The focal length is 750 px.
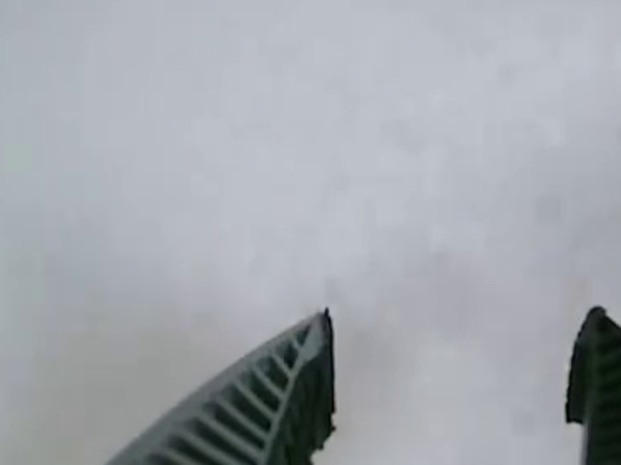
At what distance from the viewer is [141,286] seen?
0.233 m

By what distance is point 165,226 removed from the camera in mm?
236

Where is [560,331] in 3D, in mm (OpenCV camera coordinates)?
(62, 25, 183)

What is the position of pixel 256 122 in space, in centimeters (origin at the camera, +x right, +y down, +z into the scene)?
(-1.7, -3.4, 23.5)

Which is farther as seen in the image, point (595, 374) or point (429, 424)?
point (429, 424)

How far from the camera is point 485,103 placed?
0.207 meters

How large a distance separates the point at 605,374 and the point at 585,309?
0.083 metres

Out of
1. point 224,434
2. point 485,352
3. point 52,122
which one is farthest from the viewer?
point 52,122

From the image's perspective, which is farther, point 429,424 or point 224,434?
point 429,424

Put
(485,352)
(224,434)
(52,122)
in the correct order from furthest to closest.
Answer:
1. (52,122)
2. (485,352)
3. (224,434)

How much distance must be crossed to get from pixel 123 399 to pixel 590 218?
5.53 inches

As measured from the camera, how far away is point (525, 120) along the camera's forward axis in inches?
7.94

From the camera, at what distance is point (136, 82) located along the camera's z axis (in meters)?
0.258

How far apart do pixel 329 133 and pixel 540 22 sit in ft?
0.227

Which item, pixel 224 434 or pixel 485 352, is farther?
pixel 485 352

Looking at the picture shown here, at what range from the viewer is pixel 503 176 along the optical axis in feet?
0.655

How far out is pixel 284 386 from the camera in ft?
0.367

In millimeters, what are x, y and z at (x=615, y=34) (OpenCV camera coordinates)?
(84, -55, 199)

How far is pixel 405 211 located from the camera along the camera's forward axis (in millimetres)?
208

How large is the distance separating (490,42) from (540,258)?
66 mm

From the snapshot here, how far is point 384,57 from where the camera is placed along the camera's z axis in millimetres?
224

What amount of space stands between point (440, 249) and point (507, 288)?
0.82 inches

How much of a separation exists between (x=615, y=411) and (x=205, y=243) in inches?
5.98
